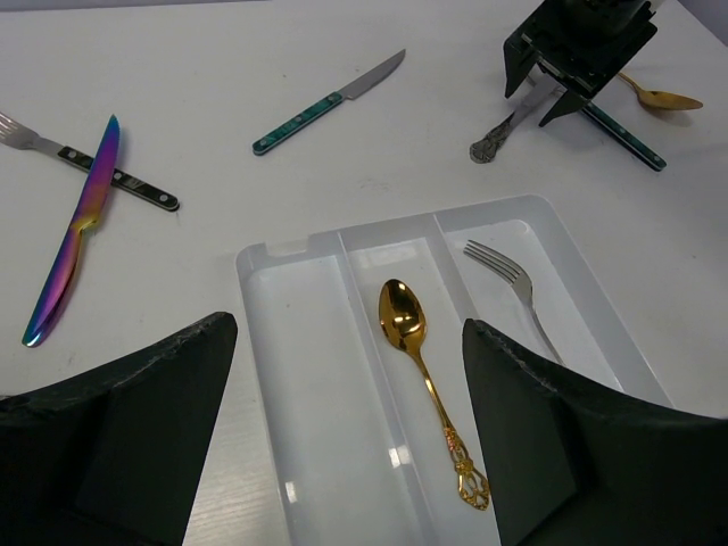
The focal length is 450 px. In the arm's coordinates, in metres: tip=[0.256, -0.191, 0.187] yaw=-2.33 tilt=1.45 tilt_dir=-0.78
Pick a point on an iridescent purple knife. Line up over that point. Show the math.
Iridescent purple knife: at (49, 307)
Spot straight below the gripper: (318, 441)
Offset right in the image ≈ -0.195 m
Offset up in the image ≈ 0.082 m
Image right, in the arm's axes = (cos(yaw), sin(yaw)) = (cos(-2.33), sin(-2.33)) = (-0.688, -0.725)
Image up, in the arm's axes = (-sin(yaw), cos(yaw)) = (0.725, -0.688)
Move = offset right × image right + offset up × image up = -0.195 × (-0.688, -0.725) + 0.082 × (0.725, -0.688) = (0.194, 0.085) m
Goal = tip + move = (0.256, -0.191) + (0.194, 0.085) = (0.450, -0.106) m
Length of the move = √(0.194² + 0.085²) = 0.212 m
Already lined up (within 0.02 m)? 0.212 ≥ 0.02, so no
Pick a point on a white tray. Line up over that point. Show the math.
White tray: at (365, 471)
Spot straight below the gripper: (318, 441)
Offset right in the image ≈ 0.031 m
Offset up in the image ≈ -0.017 m
Image right, in the arm's axes = (cos(yaw), sin(yaw)) = (cos(-2.33), sin(-2.33)) = (-0.688, -0.725)
Image up, in the arm's axes = (-sin(yaw), cos(yaw)) = (0.725, -0.688)
Move = offset right × image right + offset up × image up = 0.031 × (-0.688, -0.725) + (-0.017) × (0.725, -0.688) = (-0.034, -0.011) m
Goal = tip + move = (0.256, -0.191) + (-0.034, -0.011) = (0.222, -0.202) m
Length of the move = √((-0.034)² + (-0.011)²) = 0.036 m
Already lined up (within 0.02 m)? 0.036 ≥ 0.02, so no
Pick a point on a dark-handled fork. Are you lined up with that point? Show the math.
Dark-handled fork: at (16, 135)
Spot straight below the gripper: (318, 441)
Offset right in the image ≈ -0.282 m
Offset up in the image ≈ 0.246 m
Image right, in the arm's axes = (cos(yaw), sin(yaw)) = (cos(-2.33), sin(-2.33)) = (-0.688, -0.725)
Image up, in the arm's axes = (-sin(yaw), cos(yaw)) = (0.725, -0.688)
Move = offset right × image right + offset up × image up = -0.282 × (-0.688, -0.725) + 0.246 × (0.725, -0.688) = (0.372, 0.035) m
Goal = tip + move = (0.256, -0.191) + (0.372, 0.035) = (0.628, -0.156) m
Length of the move = √(0.372² + 0.035²) = 0.374 m
Lined up (within 0.02 m)? 0.374 ≥ 0.02, so no
